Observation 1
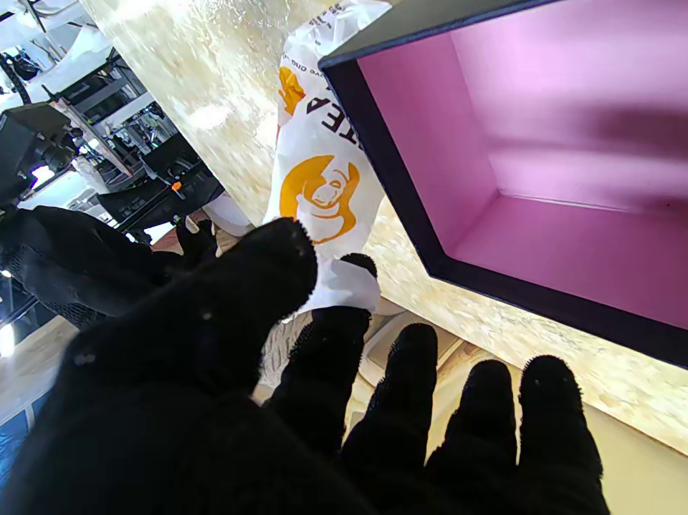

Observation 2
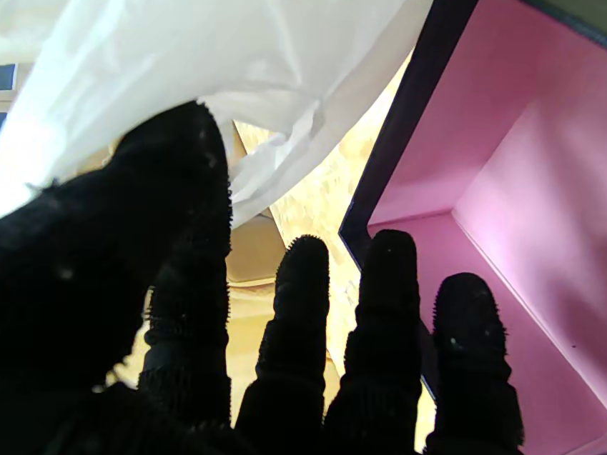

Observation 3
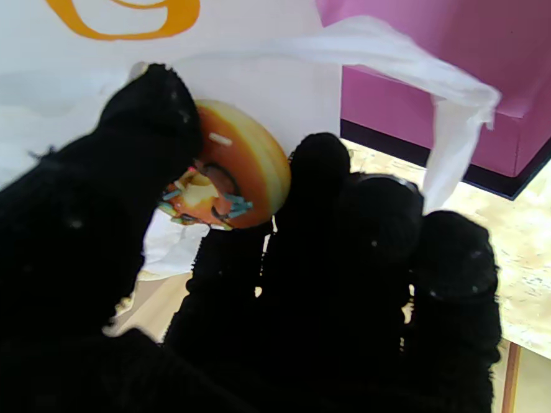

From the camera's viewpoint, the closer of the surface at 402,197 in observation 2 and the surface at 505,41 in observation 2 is the surface at 505,41 in observation 2.
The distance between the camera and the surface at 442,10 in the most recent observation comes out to 19.8 centimeters.
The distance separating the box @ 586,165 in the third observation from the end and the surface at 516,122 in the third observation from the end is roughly 4.2 centimeters.
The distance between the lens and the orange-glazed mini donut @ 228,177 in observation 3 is 9.9 centimeters.
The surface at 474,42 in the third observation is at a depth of 20.2 centimeters.
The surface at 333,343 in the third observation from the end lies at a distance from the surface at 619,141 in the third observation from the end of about 15.8 centimeters.
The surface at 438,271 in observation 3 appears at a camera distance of 10.0 centimeters.
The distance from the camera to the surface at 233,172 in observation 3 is 9.8 centimeters.
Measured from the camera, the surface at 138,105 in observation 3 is 7.1 centimeters away.
